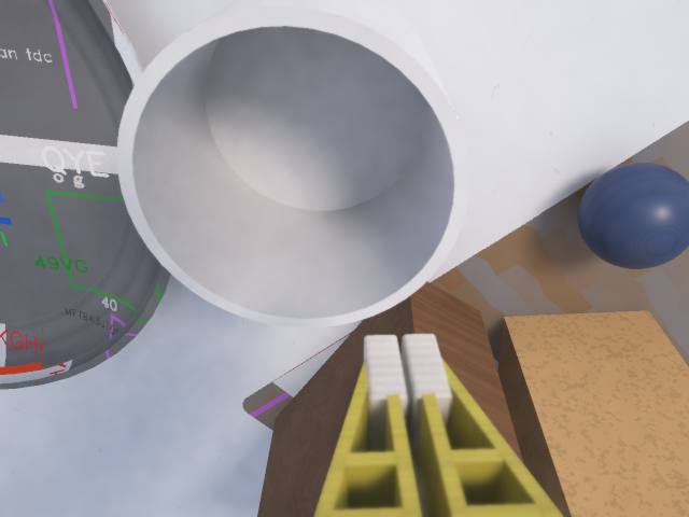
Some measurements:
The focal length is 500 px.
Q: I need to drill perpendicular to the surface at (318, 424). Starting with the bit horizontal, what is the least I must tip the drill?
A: roughly 0°
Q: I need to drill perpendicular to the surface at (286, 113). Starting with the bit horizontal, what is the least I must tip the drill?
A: roughly 90°
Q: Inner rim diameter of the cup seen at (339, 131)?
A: roughly 3 inches
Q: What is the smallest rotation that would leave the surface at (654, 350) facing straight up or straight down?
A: roughly 90°
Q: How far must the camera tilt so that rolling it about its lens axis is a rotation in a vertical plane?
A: roughly 55°
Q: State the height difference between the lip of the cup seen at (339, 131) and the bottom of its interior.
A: roughly 3 inches
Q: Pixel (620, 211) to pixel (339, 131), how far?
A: roughly 4 inches
